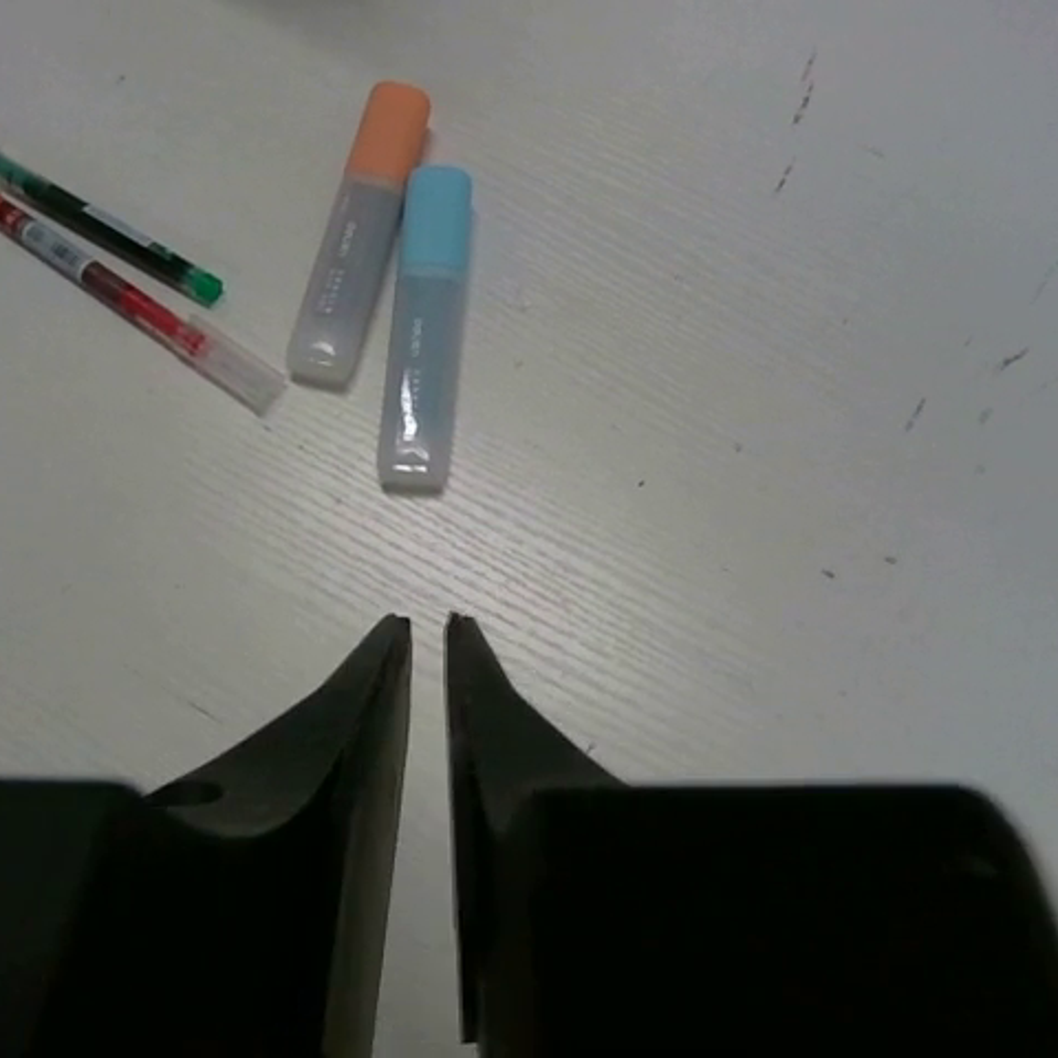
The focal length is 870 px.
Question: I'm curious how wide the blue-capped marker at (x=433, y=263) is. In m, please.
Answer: I'd estimate 0.024m.

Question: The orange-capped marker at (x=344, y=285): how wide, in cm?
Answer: I'd estimate 2.3cm.

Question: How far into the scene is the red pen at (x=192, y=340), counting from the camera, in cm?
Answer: About 30.2cm from the camera.

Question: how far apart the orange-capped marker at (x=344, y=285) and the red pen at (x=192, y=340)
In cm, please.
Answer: Approximately 5.7cm.

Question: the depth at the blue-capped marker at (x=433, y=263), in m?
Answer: Approximately 0.299m.

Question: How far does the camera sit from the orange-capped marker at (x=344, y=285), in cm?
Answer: I'd estimate 30.2cm.

